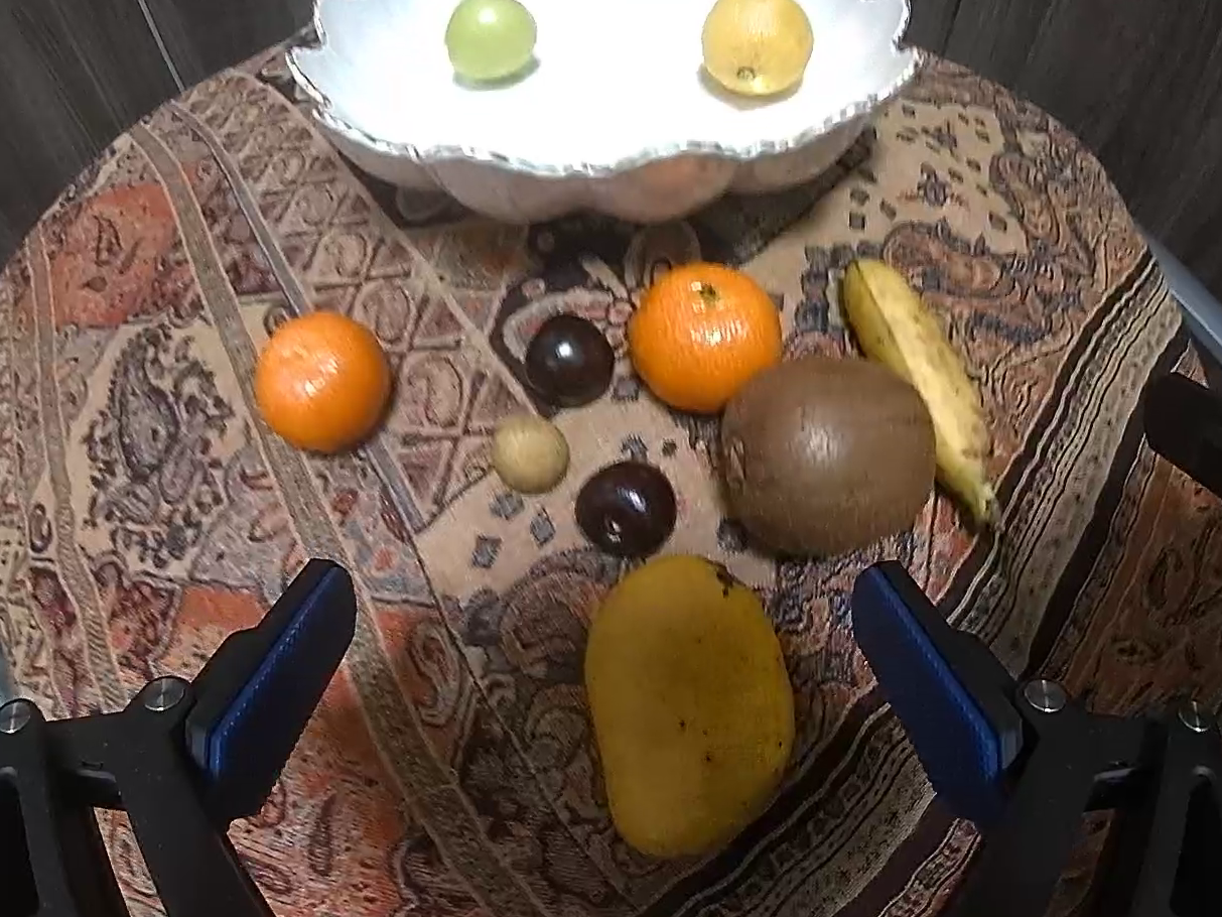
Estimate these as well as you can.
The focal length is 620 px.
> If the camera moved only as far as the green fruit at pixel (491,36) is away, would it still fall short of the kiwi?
no
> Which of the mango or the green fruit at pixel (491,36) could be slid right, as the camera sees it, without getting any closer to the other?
the mango
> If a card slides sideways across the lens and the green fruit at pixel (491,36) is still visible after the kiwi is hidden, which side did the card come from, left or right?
right
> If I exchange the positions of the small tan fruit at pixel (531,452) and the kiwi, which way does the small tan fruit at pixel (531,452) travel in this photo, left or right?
right
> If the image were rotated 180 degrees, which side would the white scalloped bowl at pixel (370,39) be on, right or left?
right
